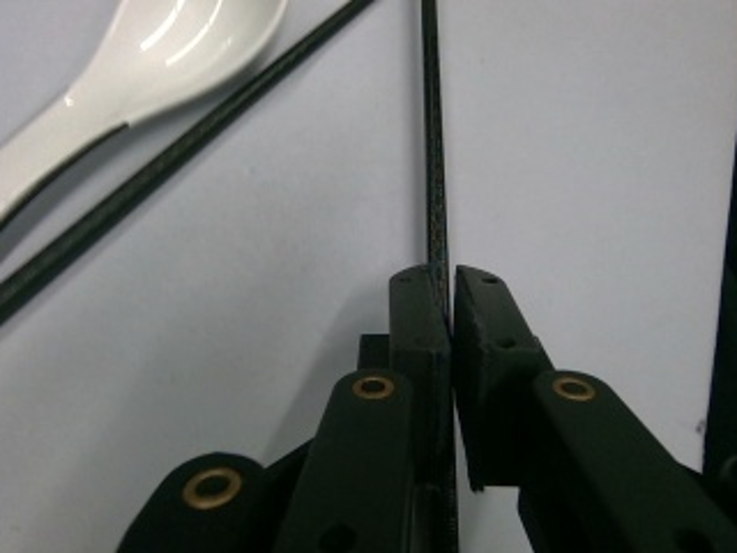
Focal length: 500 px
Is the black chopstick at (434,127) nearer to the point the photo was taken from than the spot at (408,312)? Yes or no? no
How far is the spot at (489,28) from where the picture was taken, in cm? Close to 16.4 centimetres.
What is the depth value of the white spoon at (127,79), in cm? Estimated at 13.0 centimetres.
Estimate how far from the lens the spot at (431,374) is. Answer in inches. It's roughly 3.0 inches from the lens.
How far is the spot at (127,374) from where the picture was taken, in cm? Its depth is about 11.2 centimetres.
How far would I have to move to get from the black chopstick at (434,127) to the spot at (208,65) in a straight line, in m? About 0.063 metres.
